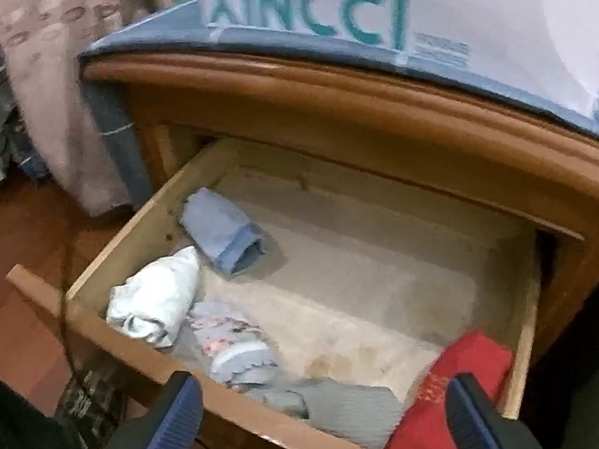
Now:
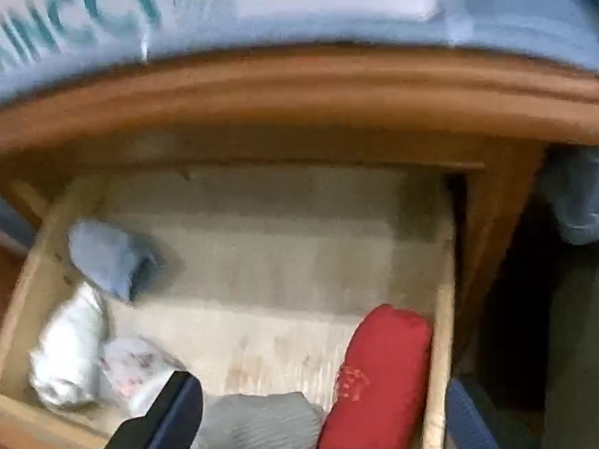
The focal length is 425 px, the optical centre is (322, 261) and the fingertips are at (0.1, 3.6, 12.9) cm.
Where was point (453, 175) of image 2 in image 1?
[549, 242]
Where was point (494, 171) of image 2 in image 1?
[588, 242]
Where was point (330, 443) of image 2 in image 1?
[406, 434]
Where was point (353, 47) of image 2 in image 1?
[548, 119]
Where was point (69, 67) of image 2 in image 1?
[313, 46]
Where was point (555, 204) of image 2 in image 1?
out of view
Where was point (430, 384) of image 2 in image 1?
[505, 401]
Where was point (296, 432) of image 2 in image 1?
[379, 419]
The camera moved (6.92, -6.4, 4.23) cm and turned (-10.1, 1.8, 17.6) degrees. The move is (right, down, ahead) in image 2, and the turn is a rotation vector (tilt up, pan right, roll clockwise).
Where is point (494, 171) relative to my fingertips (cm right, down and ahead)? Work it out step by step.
In image 1: (588, 242)
Lens distortion: too large to triangulate
Estimated depth ≈ 20.5 cm
Right of the camera ≈ 9.0 cm
Down from the camera ≈ -4.7 cm
From the fingertips = (right, down, depth) − fingertips = (9.0, -4.7, 20.5) − (0.1, 3.6, 12.9) = (8.9, -8.3, 7.6) cm
Is that point where the fingertips would close? no
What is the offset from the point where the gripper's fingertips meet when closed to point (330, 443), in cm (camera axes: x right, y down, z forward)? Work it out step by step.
In image 1: (406, 434)
Lens distortion: noticeable, but triangulation still works here
Without the rotation = (406, 434) rotated by (10.1, -1.8, -17.6) degrees = (423, 323)
Shift in y = 323 − 443 = -120 px
Pixels from centre = 323 − 261 = 62 px
Depth = (focal length × move down − pixels from centre × move ahead) / shift = (425 × (-6.4) − 62 × 4.23) / (-120) = (-2720 − 262.26) / (-120) = -2982.26 / (-120) = 24.9 cm
Right of the camera ≈ 0.5 cm
Down from the camera ≈ 11.4 cm
From the fingertips = (right, down, depth) − fingertips = (0.5, 11.4, 24.9) − (0.1, 3.6, 12.9) = (0.4, 7.8, 12.0) cm
Is that point where the fingertips would close? no
